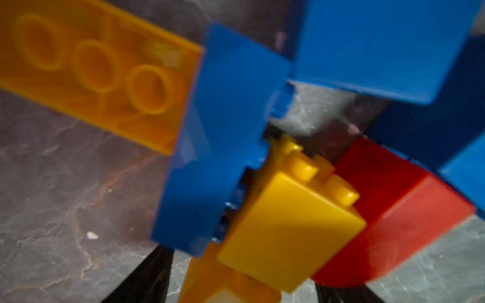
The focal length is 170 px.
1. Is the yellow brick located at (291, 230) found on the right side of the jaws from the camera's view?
yes
